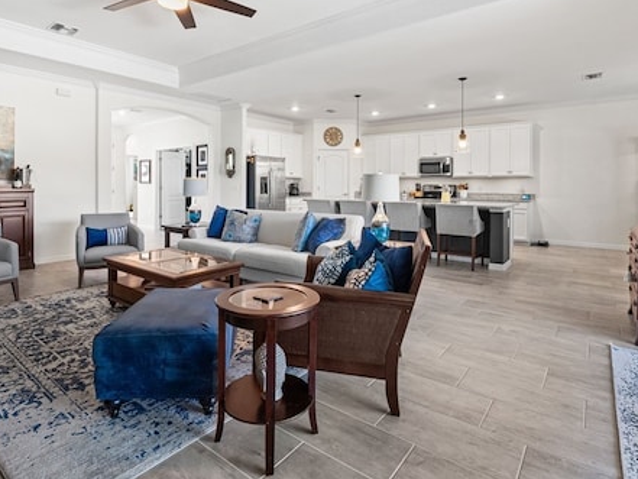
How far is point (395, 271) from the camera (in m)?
2.25
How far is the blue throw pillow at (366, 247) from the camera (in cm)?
240.4
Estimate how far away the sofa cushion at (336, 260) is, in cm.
243.4
